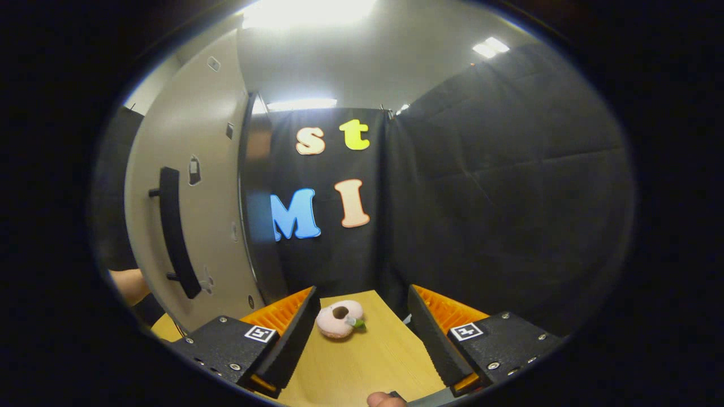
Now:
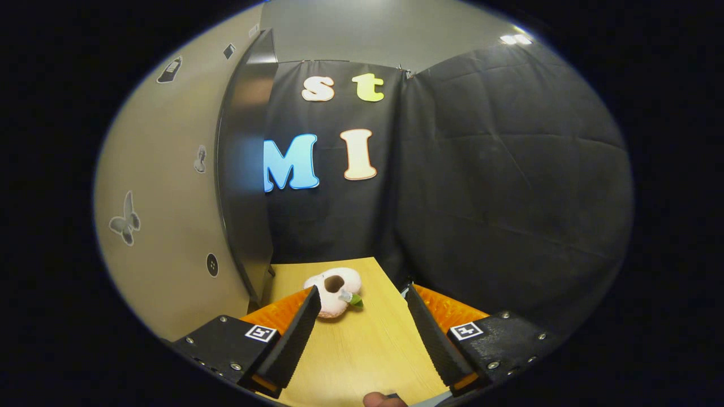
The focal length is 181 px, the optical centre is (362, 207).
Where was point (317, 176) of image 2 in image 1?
[318, 226]
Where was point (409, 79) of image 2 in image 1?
[391, 120]
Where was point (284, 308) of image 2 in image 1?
on the gripper
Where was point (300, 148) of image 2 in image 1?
[301, 202]
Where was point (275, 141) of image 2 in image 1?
[279, 195]
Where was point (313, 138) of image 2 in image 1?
[311, 192]
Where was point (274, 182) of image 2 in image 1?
[281, 233]
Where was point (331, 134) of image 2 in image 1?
[326, 186]
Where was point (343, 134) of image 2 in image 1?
[337, 186]
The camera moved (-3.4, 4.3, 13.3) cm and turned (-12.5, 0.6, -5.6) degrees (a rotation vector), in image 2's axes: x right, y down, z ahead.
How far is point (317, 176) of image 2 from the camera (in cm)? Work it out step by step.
In image 1: (318, 226)
Lens distortion: small
Without the rotation = (318, 226) rotated by (12.5, -0.6, 5.6) degrees = (316, 182)
Shift in y = 182 - 176 = 6 px, too small to triangulate
Depth by eye ≈ 82.1 cm
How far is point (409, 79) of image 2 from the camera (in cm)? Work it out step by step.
In image 1: (391, 120)
Lens distortion: too large to triangulate
Depth by eye ≈ 86.0 cm
